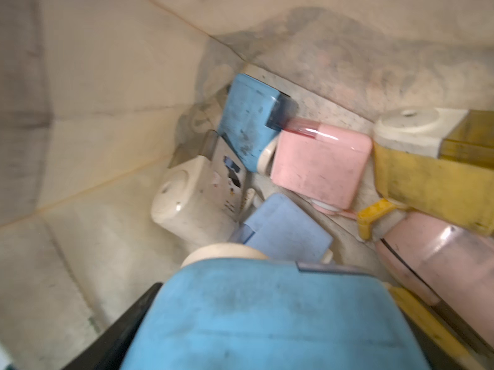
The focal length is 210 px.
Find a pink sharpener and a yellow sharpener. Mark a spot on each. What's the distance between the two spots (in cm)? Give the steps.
Pink sharpener: at (322, 153), depth ≈ 17.8 cm
Yellow sharpener: at (455, 158), depth ≈ 12.8 cm
Offset across the image ≈ 6.6 cm
Depth offset = 17.8 - 12.8 = 5.0 cm
Distance = √(offset across the image² + depth offset²) = √(6.6² + 5.0²) = 8.3 cm
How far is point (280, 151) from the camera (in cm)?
19.2
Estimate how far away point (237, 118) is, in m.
0.202
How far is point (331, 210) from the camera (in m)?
0.200
